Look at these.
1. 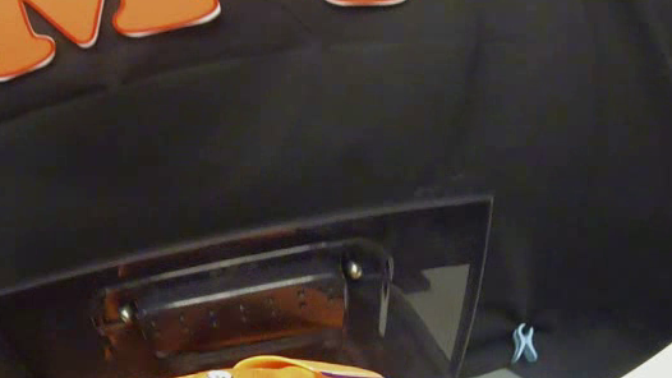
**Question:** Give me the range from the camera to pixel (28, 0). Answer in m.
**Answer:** ~0.459 m.

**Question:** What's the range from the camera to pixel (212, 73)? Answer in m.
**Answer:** ~0.609 m.

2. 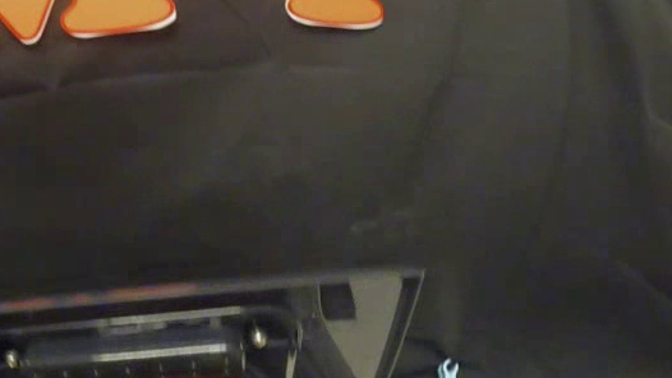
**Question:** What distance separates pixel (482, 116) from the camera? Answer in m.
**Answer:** ~0.789 m.

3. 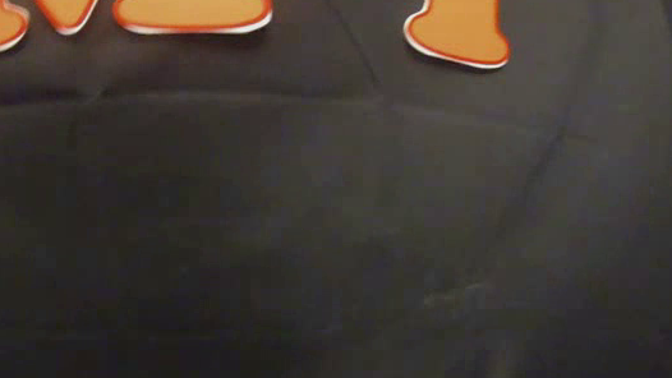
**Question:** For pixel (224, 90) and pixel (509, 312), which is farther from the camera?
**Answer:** Pixel (509, 312).

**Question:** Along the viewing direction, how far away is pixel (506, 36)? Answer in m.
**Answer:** ~0.511 m.

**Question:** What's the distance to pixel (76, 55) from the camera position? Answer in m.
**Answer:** ~0.364 m.

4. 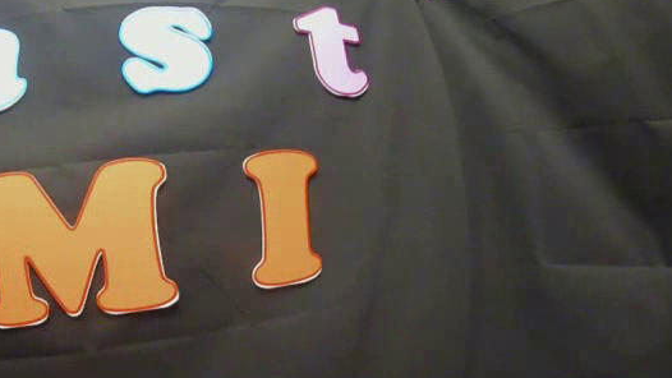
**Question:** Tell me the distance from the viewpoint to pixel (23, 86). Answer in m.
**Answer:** ~0.660 m.

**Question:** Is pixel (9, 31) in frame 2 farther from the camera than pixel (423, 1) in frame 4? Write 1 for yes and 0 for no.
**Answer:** 0

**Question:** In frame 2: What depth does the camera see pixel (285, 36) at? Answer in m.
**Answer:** ~0.597 m.

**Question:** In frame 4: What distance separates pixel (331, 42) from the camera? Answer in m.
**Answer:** ~1.067 m.

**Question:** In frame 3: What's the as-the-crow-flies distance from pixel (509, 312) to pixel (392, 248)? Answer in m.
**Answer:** ~0.321 m.

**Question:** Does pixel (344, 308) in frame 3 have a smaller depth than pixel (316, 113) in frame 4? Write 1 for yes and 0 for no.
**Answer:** 1

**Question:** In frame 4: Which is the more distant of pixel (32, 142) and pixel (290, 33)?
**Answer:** Pixel (290, 33).

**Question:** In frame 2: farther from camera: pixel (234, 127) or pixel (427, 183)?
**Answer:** Pixel (427, 183).

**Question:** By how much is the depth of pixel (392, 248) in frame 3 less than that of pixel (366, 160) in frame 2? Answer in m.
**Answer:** 0.165 m.

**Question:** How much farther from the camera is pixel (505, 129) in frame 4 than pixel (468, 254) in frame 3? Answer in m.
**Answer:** 0.585 m.

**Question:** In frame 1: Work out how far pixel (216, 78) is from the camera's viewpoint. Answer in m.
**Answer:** ~0.614 m.

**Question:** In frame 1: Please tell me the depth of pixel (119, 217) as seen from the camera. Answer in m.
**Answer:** ~0.644 m.

